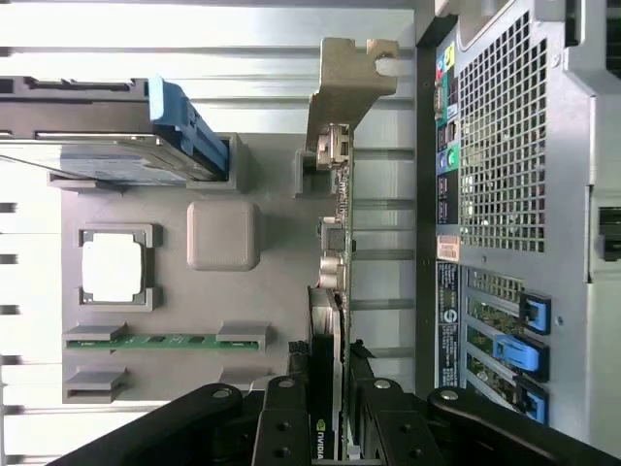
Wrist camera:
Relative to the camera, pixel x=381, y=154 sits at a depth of twelve inches.
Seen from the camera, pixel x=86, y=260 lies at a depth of eleven inches.
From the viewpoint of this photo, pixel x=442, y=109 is eleven inches away.
